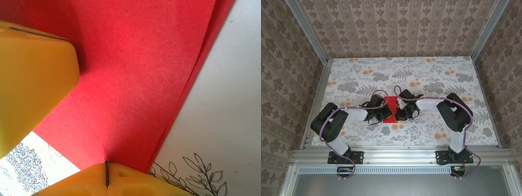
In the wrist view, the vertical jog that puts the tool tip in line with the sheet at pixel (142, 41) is 6 cm up.
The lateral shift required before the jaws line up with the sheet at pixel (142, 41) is 1 cm right.
